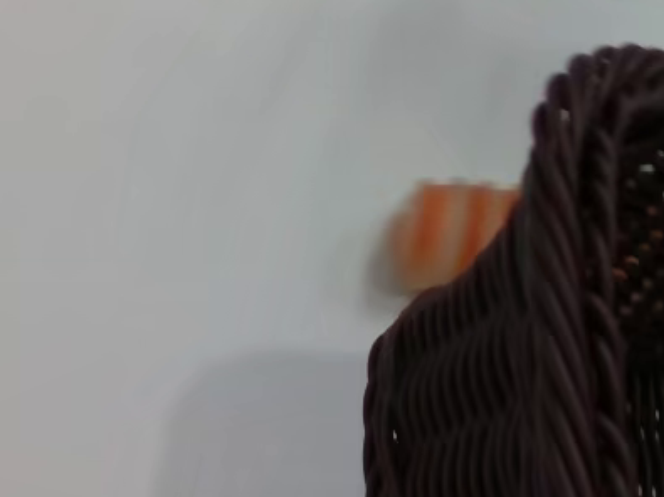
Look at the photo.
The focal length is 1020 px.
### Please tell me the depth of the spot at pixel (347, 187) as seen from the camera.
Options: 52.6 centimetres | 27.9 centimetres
52.6 centimetres

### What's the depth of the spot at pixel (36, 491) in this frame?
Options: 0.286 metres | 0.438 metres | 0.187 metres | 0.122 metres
0.438 metres

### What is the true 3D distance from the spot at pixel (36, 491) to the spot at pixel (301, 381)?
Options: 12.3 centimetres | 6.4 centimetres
12.3 centimetres

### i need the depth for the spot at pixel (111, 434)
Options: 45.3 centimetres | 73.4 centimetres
45.3 centimetres

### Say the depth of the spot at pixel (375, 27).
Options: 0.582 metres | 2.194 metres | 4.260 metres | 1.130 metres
0.582 metres

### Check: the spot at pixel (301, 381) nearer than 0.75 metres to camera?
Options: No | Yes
Yes

